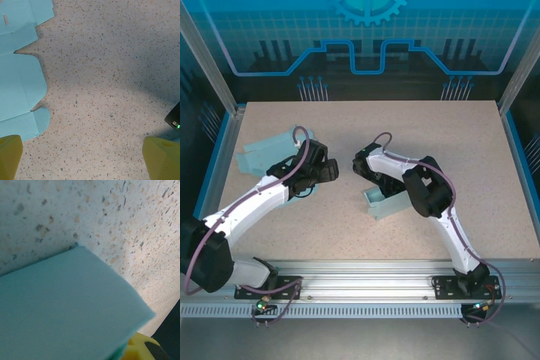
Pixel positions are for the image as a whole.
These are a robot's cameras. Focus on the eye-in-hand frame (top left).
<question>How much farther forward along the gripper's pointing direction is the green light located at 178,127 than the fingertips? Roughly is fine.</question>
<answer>55mm</answer>
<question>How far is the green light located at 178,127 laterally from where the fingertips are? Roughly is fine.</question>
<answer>103mm right</answer>
